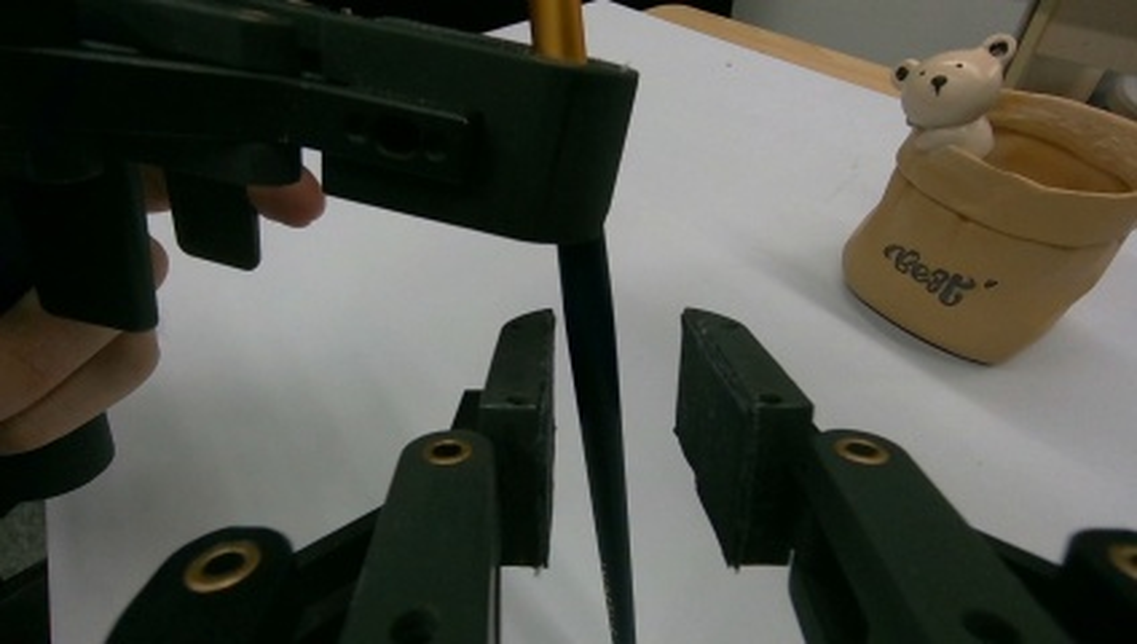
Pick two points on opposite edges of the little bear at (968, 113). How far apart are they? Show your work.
Real size ~ 3.5 cm
Endpoints: (951, 53), (981, 156)
Apparent size = sqrt((981 - 951)**2 + (156 - 53)**2) = 107 px
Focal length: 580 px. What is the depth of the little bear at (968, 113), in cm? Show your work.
Distance = focal length * real size / apparent size = 580 * 3.5 / 107 = 19.0 cm
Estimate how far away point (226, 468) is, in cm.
20.8
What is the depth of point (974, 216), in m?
0.193
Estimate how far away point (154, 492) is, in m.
0.202
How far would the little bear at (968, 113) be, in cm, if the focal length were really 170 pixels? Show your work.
Distance = focal length * real size / apparent size = 170 * 3.5 / 107 = 5.6 cm
